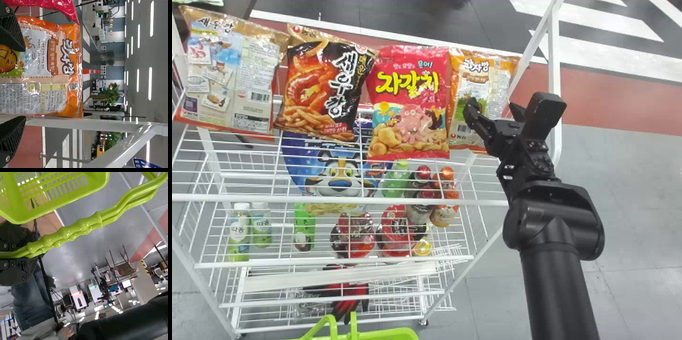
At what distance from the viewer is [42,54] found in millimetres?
195

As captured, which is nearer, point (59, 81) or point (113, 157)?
point (113, 157)

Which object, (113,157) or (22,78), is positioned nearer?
(113,157)

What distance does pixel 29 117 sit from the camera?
0.850 ft

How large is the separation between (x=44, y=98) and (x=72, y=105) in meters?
0.054

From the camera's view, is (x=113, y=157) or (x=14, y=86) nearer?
(x=113, y=157)

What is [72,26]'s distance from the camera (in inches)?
9.27

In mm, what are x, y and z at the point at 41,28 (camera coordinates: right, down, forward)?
(-62, -80, 195)

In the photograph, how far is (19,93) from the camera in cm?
19.0

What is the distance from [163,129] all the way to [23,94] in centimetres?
21.7

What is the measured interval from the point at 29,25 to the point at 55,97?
111 mm

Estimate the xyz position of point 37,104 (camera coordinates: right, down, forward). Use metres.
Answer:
(-0.070, 0.031, 0.207)

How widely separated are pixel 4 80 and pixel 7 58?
0.030 m

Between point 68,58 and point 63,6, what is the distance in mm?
81

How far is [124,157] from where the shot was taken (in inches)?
5.42

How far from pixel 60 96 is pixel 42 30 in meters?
0.104

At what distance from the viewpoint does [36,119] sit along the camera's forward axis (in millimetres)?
253

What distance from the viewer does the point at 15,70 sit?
18.1cm

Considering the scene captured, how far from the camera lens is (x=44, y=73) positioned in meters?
0.201

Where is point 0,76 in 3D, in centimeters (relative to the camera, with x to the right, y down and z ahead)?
(-10.8, -0.9, 17.5)

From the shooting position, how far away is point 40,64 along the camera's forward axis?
196mm
